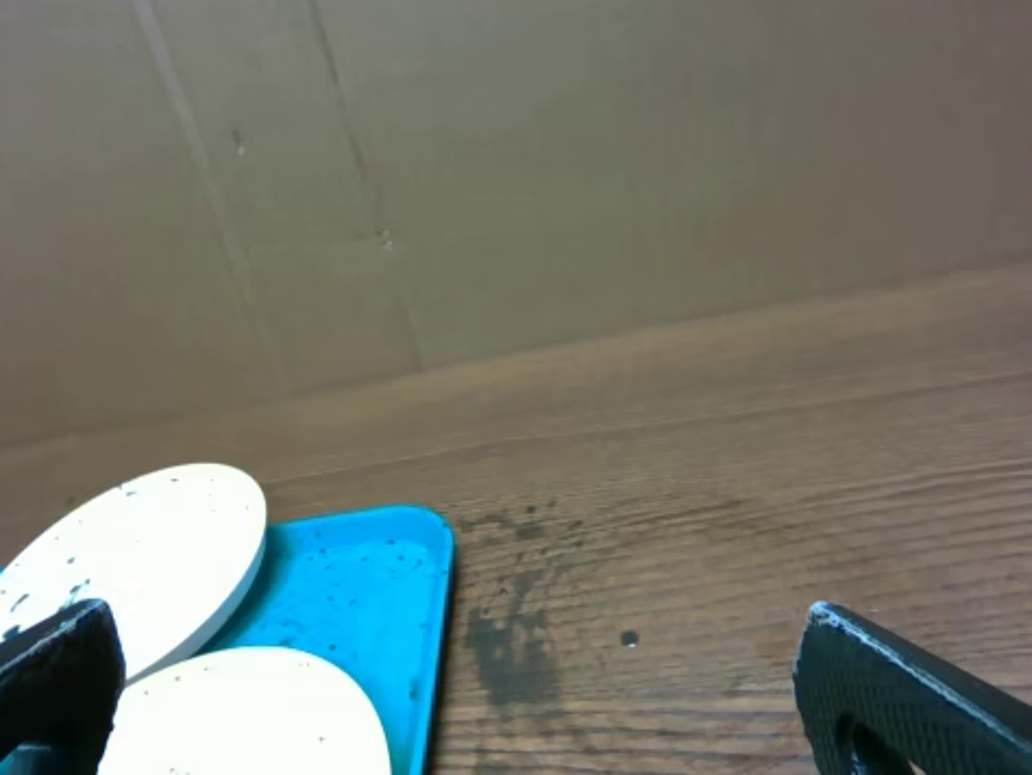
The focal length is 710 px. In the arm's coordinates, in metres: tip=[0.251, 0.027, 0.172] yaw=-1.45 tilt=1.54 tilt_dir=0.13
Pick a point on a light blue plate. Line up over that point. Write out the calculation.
Light blue plate: at (347, 599)
Where the gripper would land: below the picture
Gap right in the picture ≈ -0.111 m
Gap up in the picture ≈ 0.222 m
Picture right, in the arm's axes = (cos(yaw), sin(yaw)) = (cos(-1.45), sin(-1.45)) = (0.121, -0.993)
Picture up, in the arm's axes = (-sin(yaw), cos(yaw)) = (0.993, 0.121)
Move = gap right × picture right + gap up × picture up = -0.111 × (0.121, -0.993) + 0.222 × (0.993, 0.121) = (0.207, 0.137) m
Target = tip + move = (0.251, 0.027) + (0.207, 0.137) = (0.458, 0.164) m
Length of the move = √(0.207² + 0.137²) = 0.248 m
Lined up to begin with (within 0.02 m)? 0.248 ≥ 0.02, so no
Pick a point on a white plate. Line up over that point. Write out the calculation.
White plate: at (153, 549)
Where the gripper would land: below the picture
Gap right in the picture ≈ -0.253 m
Gap up in the picture ≈ 0.294 m
Picture right, in the arm's axes = (cos(yaw), sin(yaw)) = (cos(-1.45), sin(-1.45)) = (0.121, -0.993)
Picture up, in the arm's axes = (-sin(yaw), cos(yaw)) = (0.993, 0.121)
Move = gap right × picture right + gap up × picture up = -0.253 × (0.121, -0.993) + 0.294 × (0.993, 0.121) = (0.261, 0.287) m
Target = tip + move = (0.251, 0.027) + (0.261, 0.287) = (0.512, 0.314) m
Length of the move = √(0.261² + 0.287²) = 0.388 m
Lined up to begin with (within 0.02 m)? 0.388 ≥ 0.02, so no
